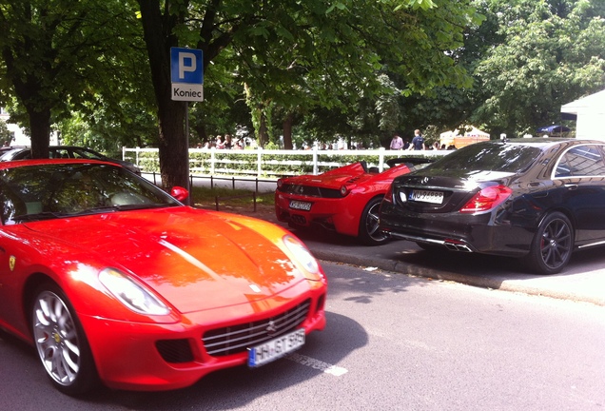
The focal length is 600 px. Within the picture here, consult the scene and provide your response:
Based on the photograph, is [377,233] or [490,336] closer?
[490,336]

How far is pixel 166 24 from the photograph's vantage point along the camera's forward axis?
10797 millimetres

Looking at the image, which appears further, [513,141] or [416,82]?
[416,82]

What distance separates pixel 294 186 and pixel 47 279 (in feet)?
17.8

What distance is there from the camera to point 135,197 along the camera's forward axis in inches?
196

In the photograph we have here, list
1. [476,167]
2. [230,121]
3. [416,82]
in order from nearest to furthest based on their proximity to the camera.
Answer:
1. [476,167]
2. [416,82]
3. [230,121]

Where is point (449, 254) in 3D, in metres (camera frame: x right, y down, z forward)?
(1.93, 0.64, 7.80)

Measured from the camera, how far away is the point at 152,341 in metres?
3.23

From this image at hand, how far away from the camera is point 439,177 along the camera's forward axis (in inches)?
267

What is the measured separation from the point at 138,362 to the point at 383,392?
148 cm

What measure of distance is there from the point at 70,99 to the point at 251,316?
48.2 ft

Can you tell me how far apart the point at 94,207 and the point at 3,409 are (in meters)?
1.69

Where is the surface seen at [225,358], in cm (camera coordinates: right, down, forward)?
(-44, 88, 343)

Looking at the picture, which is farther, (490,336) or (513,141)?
(513,141)

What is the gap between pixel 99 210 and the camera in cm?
463

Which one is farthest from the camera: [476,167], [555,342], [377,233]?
[377,233]

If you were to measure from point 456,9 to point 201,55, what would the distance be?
172 inches

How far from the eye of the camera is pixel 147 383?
330cm

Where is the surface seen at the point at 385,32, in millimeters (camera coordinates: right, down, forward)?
(1416, -2938, 10133)

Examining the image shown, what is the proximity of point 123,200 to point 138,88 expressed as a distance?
11.8m

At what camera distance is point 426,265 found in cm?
713

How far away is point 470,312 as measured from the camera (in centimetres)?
540

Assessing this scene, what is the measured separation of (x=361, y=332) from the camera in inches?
188
